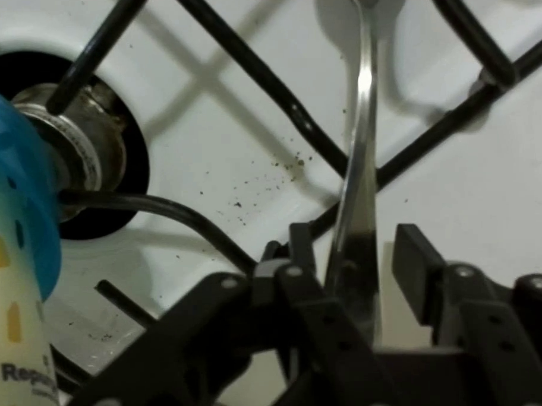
camera range to the spot at column 533, row 225 (mm):
189
camera range to the spot at column 438, row 167 (mm):
188
camera range to the spot at column 536, row 235 (mm):
190
camera range to the spot at column 394, row 170 (mm):
191
camera range to the spot at column 171, row 359 (mm):
90
camera range to the spot at column 510, row 136 (mm):
178
